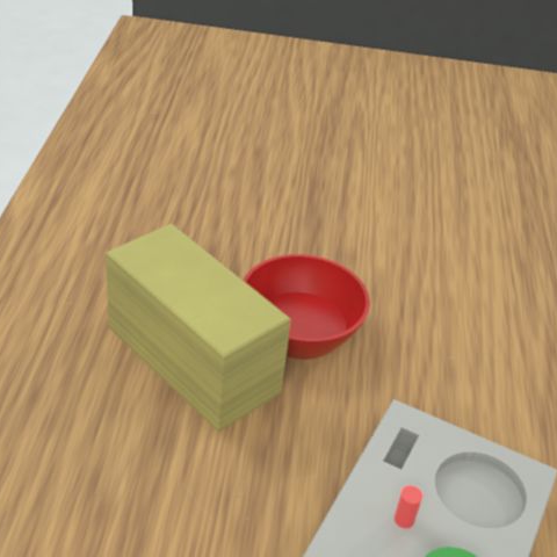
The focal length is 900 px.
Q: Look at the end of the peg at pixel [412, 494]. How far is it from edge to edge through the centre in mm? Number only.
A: 8
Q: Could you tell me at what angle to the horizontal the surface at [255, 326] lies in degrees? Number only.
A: 0
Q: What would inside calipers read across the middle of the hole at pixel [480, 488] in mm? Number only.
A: 36
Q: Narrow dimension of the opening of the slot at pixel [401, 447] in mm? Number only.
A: 8
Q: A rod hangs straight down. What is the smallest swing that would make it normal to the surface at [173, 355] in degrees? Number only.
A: 90
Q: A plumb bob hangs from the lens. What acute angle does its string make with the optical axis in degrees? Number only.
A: 50
